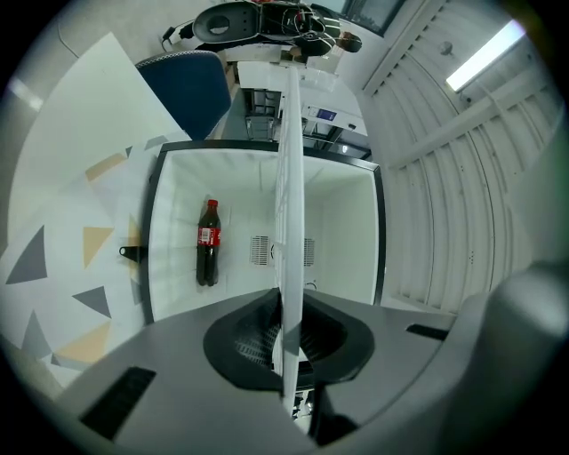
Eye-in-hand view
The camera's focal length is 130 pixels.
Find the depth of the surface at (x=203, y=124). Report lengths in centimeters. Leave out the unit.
41.6
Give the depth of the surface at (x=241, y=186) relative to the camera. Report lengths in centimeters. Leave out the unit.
34.0
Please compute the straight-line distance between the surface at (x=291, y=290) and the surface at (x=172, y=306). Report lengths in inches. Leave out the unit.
12.0
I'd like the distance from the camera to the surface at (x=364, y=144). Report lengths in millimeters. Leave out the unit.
3732
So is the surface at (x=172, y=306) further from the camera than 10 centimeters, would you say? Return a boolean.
True
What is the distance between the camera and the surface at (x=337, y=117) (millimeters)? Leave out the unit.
2809
